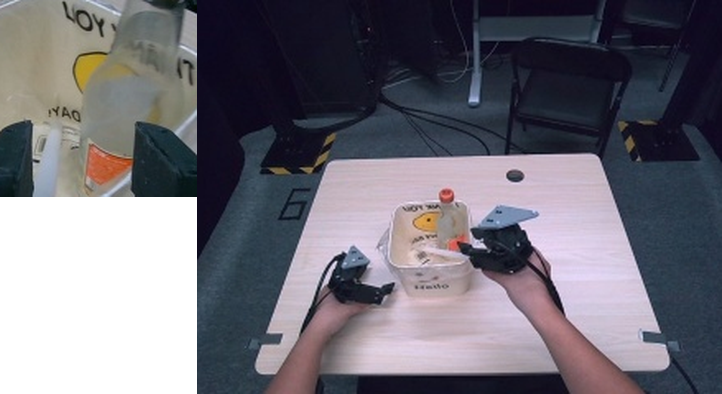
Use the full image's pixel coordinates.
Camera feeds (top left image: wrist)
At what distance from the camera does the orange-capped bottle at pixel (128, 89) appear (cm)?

It's 18.3 cm away.

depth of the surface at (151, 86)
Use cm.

Approximately 18.2 cm.

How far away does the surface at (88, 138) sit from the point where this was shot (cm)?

Its depth is about 21.0 cm.

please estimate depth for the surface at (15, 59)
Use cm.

Its depth is about 26.5 cm.

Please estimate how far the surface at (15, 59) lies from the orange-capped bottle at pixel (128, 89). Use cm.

Looks like 12.1 cm.

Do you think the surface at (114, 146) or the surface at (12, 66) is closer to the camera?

That would be the surface at (114, 146).

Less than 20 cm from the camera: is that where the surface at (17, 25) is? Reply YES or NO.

NO.

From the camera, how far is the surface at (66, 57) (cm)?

The camera is 28.7 cm from the surface at (66, 57).

